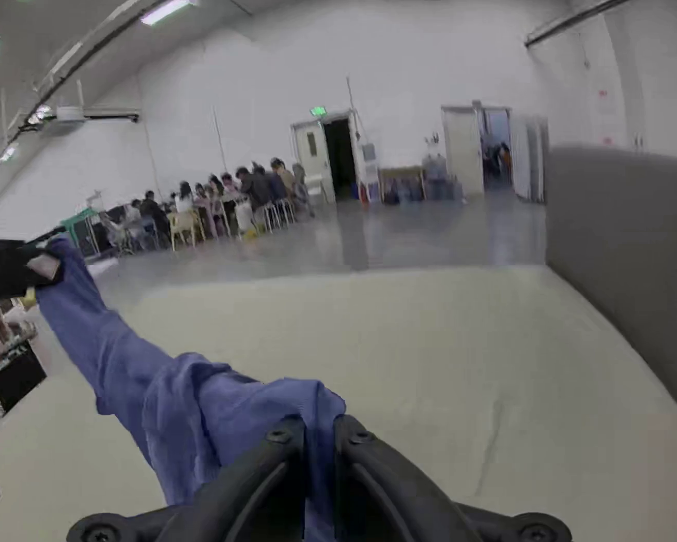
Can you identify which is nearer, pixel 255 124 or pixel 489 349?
pixel 489 349

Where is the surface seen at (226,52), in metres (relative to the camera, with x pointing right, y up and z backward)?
(-2.751, 5.796, -5.990)

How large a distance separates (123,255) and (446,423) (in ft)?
25.344

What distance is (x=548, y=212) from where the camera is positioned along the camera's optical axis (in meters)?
1.031

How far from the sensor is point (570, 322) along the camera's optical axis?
2.313ft

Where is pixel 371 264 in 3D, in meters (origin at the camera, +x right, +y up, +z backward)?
(0.339, 0.069, -3.026)

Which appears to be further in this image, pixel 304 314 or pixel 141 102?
pixel 141 102

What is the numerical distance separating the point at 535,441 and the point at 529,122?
22.222 feet

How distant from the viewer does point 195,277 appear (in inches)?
131.27

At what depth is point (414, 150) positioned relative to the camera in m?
6.512

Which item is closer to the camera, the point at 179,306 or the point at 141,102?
the point at 179,306

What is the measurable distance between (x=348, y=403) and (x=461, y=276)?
761 millimetres

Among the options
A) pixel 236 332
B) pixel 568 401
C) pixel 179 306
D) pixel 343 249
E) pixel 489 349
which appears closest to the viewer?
pixel 568 401

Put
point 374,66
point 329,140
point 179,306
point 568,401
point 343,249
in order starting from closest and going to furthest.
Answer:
point 568,401, point 179,306, point 343,249, point 374,66, point 329,140

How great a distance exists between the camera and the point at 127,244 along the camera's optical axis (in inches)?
230.15

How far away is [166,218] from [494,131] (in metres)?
7.817

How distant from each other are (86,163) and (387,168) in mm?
9995

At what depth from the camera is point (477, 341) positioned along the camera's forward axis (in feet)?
2.353

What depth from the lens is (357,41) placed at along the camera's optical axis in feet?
18.569

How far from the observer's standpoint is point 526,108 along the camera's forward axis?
18.476 feet

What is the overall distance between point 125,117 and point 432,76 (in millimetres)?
8201

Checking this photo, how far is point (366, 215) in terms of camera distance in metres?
5.562

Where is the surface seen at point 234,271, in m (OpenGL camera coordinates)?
(-1.211, 0.003, -3.309)
